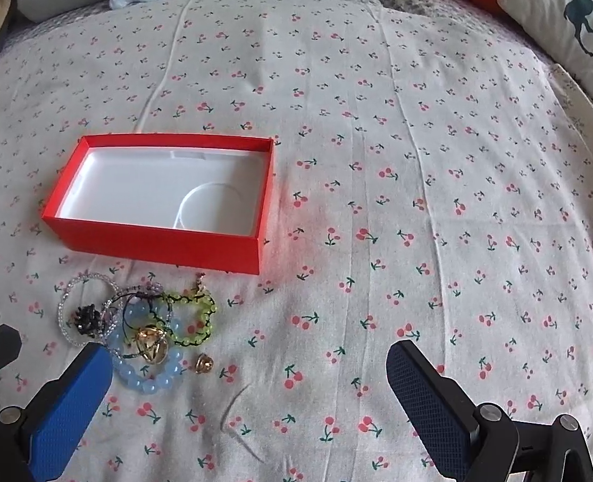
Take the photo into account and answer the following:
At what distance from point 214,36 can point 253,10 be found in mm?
75

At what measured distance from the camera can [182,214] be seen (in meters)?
0.237

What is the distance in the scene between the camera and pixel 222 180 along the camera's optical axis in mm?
249

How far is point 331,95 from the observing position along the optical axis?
0.355 m

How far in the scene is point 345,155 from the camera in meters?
0.309

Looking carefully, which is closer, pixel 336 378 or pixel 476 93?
pixel 336 378

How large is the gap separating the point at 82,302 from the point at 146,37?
1.256ft

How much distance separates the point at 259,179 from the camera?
0.247m

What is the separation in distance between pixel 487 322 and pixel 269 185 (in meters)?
0.211

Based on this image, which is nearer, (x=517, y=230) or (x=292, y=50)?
(x=517, y=230)

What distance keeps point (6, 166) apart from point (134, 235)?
0.281m

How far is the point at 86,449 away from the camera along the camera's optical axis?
0.163 meters

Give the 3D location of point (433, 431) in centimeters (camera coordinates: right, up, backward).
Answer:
(4.0, -5.2, -7.4)

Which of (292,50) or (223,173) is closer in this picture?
(223,173)

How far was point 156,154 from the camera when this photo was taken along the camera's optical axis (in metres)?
0.254

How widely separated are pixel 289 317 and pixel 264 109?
21.3cm

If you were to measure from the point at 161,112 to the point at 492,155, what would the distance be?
15.00 inches

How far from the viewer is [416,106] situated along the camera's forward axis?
1.185 ft

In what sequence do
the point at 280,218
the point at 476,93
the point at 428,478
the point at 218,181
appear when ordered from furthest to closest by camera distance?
the point at 476,93 → the point at 280,218 → the point at 218,181 → the point at 428,478

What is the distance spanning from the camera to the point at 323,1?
1.366 ft

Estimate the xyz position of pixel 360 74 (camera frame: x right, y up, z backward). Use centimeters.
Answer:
(8.7, 21.2, -37.6)

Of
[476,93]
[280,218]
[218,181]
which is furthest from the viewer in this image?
[476,93]

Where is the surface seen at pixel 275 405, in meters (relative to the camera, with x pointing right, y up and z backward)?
(-0.011, -0.109, -0.199)
